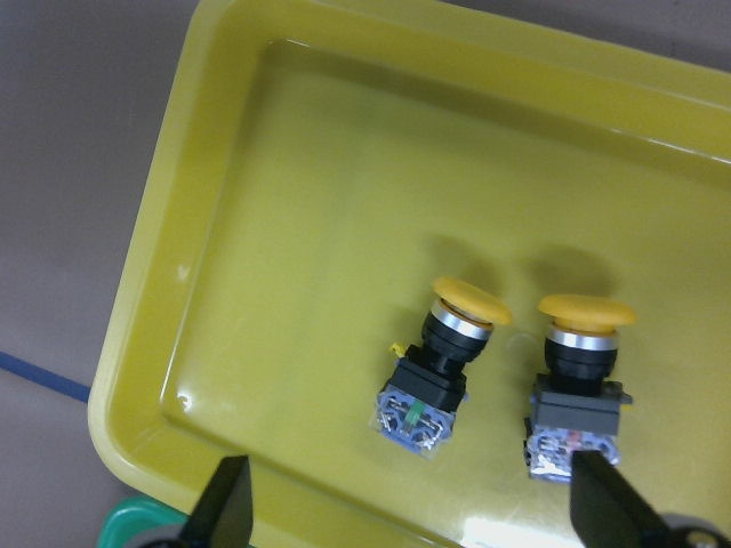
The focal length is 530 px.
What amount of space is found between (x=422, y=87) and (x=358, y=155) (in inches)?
1.77

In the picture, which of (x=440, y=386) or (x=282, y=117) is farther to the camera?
(x=282, y=117)

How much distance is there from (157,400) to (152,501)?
52mm

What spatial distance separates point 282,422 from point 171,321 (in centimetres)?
8.1

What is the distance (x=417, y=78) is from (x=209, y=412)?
0.208m

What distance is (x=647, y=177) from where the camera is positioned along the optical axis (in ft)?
0.774

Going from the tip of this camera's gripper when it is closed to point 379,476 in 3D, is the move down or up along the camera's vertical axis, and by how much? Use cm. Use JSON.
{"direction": "down", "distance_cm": 4.7}

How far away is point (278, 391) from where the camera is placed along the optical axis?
284 millimetres

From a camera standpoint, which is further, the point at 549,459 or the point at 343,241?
the point at 343,241

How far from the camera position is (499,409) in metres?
0.258

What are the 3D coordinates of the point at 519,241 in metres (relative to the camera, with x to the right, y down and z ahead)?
(0.071, -0.015, 0.251)

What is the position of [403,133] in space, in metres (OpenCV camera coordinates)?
(0.018, -0.069, 0.260)

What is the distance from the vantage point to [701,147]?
22.6cm

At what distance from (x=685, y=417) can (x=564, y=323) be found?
3.04 inches

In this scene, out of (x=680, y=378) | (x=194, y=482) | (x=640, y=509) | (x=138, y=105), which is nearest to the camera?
(x=640, y=509)

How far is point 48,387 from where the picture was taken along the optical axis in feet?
1.046

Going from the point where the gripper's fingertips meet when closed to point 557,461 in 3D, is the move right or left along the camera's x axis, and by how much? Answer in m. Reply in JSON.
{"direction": "right", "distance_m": 0.068}

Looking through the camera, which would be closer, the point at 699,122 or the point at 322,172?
the point at 699,122

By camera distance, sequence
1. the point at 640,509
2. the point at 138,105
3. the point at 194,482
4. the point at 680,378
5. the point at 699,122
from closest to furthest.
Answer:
the point at 640,509 → the point at 699,122 → the point at 680,378 → the point at 194,482 → the point at 138,105

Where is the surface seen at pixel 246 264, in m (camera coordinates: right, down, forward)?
(-0.065, -0.005, 0.283)

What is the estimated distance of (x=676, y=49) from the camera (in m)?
0.232

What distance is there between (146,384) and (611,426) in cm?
23.0

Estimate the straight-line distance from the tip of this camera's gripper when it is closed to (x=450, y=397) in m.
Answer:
0.078

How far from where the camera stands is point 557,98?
0.234 metres

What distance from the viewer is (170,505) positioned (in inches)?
10.54

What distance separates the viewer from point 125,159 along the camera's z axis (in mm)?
298

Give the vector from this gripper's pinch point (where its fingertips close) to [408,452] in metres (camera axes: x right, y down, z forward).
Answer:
(0.009, 0.033, 0.110)
